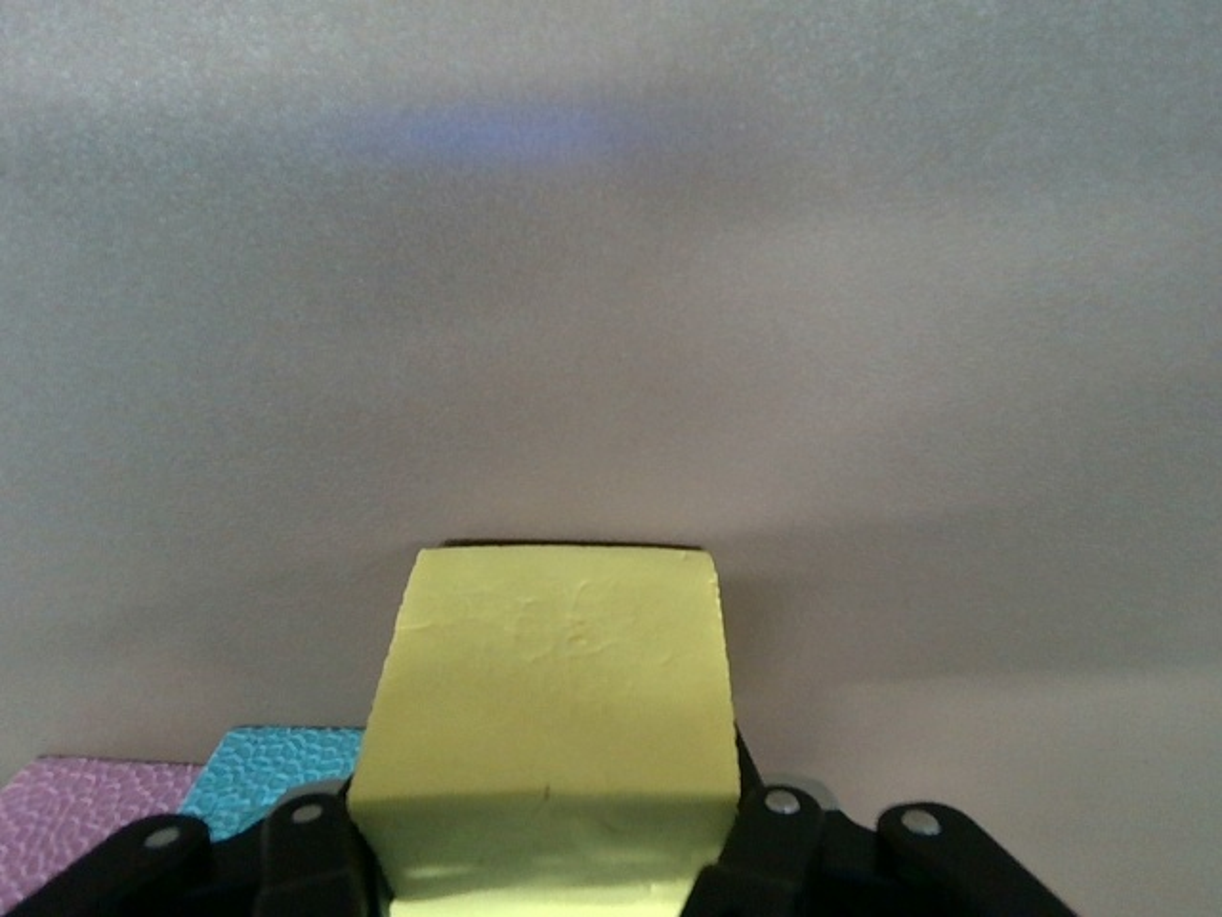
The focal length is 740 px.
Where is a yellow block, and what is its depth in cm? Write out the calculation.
Position in the image: (548, 763)
Opposite edges: (367, 731), (732, 731)
Size in pixels = 732 - 367 = 365 px
Actual size ~ 5.8 cm
Depth = focal length * actual size / size in pixels = 740 * 5.8 / 365 = 11.8 cm
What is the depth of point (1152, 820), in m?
0.20
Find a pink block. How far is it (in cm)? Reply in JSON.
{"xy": [65, 803], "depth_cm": 19.3}
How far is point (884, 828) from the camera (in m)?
0.10
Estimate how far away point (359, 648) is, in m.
0.18
